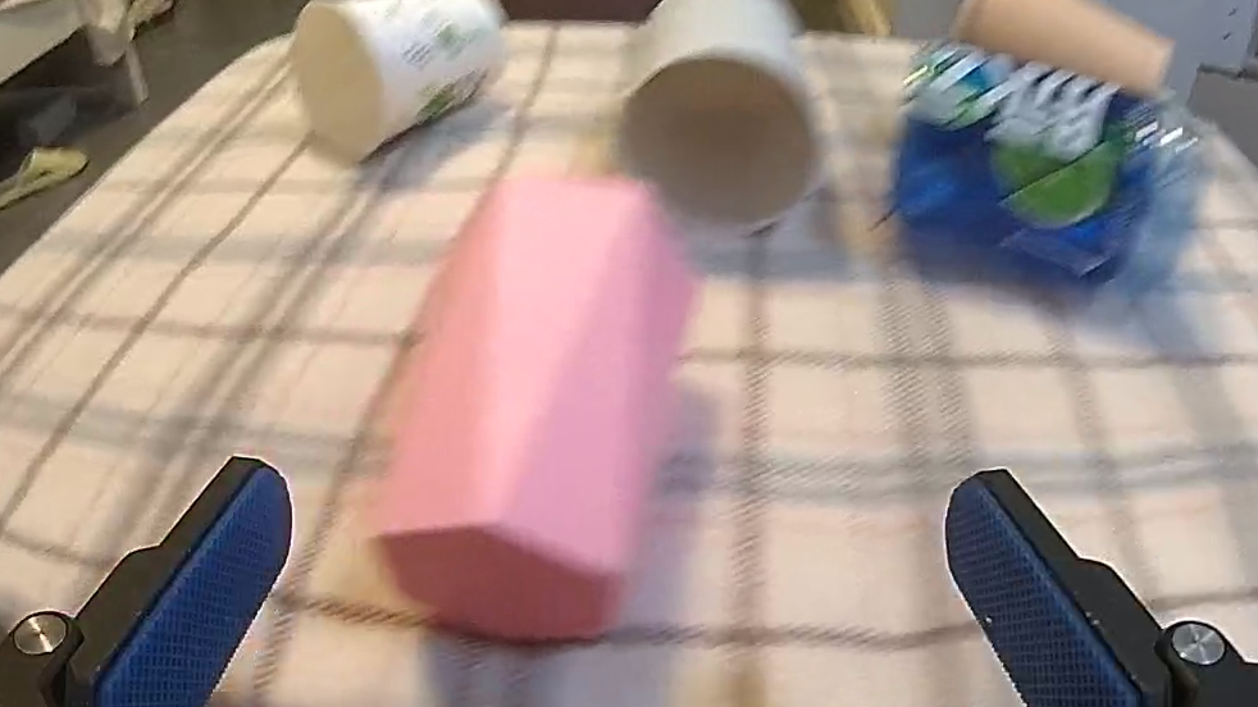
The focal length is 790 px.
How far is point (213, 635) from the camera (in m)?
0.080
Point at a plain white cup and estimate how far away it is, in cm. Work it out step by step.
Position in the image: (719, 112)
Opposite edges: (624, 101), (812, 101)
Span in the image = 812 - 624 = 188 px
Actual span ≈ 6.2 cm
Depth = focal length × actual span / span in the image = 790 × 6.2 / 188 = 26.1 cm
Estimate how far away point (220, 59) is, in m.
1.795
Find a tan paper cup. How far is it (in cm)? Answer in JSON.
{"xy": [1017, 13], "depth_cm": 28.1}
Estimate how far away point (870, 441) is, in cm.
20.0
